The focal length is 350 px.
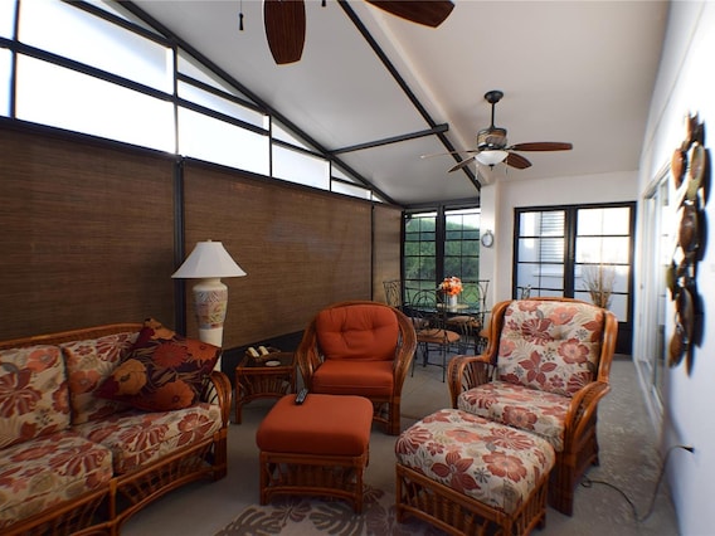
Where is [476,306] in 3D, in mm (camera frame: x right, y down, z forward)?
(1797, 584, 5301)

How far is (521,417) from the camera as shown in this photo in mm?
1964

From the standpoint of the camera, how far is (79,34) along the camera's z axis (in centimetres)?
278

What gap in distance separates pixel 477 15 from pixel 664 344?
296 cm

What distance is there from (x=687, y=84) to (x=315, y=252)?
3.83 m

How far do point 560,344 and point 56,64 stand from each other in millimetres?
4223

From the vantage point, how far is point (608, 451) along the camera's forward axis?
98.6 inches

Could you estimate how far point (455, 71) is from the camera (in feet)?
11.4

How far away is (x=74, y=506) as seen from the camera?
4.90ft

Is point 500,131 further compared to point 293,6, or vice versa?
point 500,131

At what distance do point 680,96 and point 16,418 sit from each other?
4.15 m

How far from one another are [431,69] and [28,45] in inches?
131

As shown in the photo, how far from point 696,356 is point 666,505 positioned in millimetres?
951

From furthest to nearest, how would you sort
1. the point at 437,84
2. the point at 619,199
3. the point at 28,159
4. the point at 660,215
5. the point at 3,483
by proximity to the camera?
the point at 619,199 > the point at 437,84 > the point at 660,215 > the point at 28,159 > the point at 3,483

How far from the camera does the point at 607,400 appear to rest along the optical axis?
339cm

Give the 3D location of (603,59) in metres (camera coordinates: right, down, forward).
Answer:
(2.19, -1.85, 3.13)

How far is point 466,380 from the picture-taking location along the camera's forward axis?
2369 mm

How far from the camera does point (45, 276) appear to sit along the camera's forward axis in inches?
95.9

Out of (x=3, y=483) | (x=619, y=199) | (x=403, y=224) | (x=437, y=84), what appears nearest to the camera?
(x=3, y=483)

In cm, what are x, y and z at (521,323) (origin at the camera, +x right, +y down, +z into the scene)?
(118, 41, 253)

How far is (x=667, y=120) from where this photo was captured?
258 cm

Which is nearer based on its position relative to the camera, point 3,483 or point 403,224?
point 3,483
